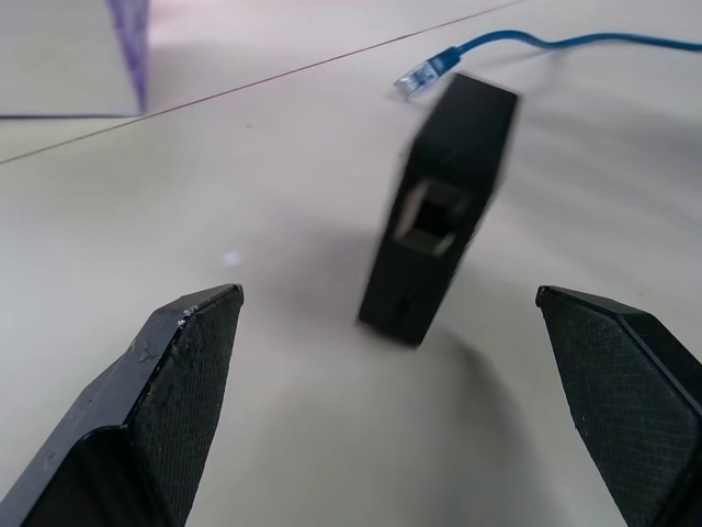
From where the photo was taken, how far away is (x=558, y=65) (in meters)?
0.273

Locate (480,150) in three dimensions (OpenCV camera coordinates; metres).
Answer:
(0.027, -0.024, 0.091)

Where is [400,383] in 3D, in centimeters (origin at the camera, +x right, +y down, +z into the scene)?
(1.2, 3.0, 11.1)

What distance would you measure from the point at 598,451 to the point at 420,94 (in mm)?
192

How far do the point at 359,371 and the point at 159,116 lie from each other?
15.4 cm

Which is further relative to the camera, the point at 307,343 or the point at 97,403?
the point at 307,343

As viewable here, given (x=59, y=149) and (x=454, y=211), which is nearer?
(x=454, y=211)

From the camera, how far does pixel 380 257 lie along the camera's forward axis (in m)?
0.103

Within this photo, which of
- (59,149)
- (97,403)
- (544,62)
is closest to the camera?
(97,403)

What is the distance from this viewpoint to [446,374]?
0.114m

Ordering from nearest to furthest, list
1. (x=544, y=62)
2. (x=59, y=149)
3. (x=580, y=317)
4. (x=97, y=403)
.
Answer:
(x=97, y=403) → (x=580, y=317) → (x=59, y=149) → (x=544, y=62)

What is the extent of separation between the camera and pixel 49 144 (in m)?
0.176

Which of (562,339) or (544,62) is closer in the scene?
(562,339)

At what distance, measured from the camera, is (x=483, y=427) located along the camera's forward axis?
104 millimetres

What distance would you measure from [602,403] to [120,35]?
0.195 metres

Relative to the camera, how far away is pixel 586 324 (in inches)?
3.32

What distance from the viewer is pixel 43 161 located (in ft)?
0.551

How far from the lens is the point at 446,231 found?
0.094 meters

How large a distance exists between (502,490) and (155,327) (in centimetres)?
7.7

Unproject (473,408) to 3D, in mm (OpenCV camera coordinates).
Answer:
(30, 36, 108)

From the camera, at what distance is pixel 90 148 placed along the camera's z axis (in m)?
0.176

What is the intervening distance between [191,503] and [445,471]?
53 mm

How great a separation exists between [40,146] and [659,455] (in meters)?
0.218
